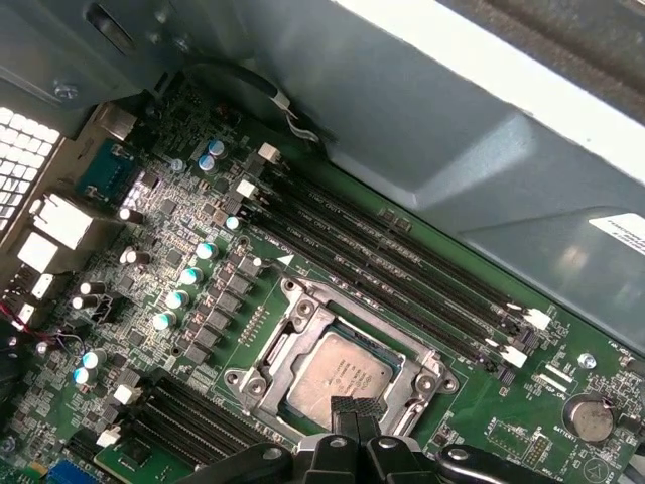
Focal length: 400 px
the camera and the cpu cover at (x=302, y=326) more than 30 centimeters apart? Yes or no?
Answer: no
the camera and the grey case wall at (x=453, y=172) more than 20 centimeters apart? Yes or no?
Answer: no
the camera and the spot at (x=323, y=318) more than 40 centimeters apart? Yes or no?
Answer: no
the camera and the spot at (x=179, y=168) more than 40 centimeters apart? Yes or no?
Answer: no
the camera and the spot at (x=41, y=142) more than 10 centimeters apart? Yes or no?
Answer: yes
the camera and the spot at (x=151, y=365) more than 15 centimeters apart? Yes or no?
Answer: yes
